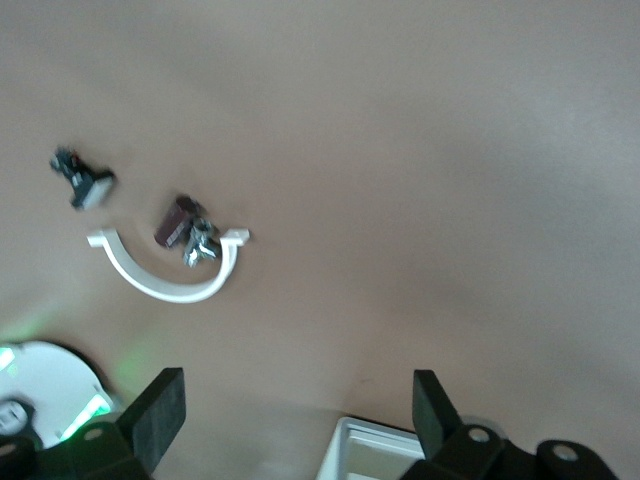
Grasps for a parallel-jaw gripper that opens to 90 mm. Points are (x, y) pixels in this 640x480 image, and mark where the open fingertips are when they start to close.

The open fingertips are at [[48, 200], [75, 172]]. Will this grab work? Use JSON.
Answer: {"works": false, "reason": "finger_hits_object"}

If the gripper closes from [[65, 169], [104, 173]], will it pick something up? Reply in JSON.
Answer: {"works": false, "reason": "too_narrow"}

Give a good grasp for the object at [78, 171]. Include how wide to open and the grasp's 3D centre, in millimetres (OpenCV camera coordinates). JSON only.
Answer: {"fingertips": [[50, 157], [109, 196]], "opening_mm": 75, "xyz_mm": [-277, -76, 439]}

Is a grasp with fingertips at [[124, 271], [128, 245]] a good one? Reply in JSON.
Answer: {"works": false, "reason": "slips"}

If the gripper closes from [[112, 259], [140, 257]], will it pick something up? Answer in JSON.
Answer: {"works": true}

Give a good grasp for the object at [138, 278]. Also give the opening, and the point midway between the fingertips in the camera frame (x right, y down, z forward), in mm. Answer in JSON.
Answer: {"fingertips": [[195, 274], [200, 302]], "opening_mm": 45, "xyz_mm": [-160, 57, 498]}

